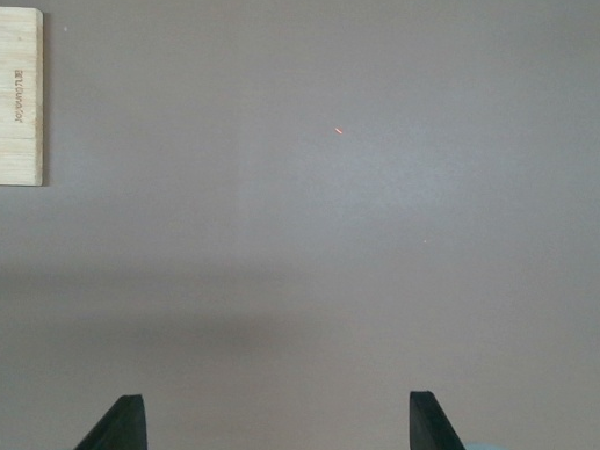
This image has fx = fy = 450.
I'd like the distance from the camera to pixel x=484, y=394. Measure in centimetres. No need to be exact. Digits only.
63
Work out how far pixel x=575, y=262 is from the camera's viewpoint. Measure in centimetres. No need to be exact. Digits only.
62
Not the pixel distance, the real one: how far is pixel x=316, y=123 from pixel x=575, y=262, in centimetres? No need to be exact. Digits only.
42
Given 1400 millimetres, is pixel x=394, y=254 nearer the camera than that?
yes
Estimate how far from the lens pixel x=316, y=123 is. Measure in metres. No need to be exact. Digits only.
0.63
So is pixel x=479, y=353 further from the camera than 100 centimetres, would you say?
no
